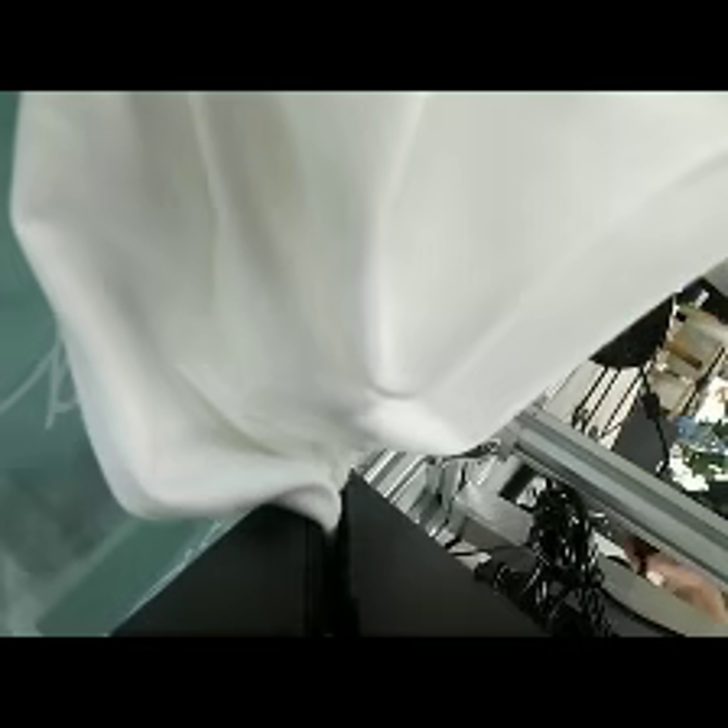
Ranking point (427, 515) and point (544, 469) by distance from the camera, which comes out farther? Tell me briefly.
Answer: Point (427, 515), I'd say.
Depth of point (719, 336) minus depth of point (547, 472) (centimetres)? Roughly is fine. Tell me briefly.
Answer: Approximately 206 centimetres.
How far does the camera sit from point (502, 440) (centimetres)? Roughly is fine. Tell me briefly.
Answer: Roughly 35 centimetres.
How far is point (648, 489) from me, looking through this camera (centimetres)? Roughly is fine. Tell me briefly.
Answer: Depth: 34 centimetres.
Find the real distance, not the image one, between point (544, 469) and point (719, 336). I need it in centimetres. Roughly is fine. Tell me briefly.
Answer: About 233 centimetres apart.
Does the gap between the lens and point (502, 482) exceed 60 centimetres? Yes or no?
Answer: No.
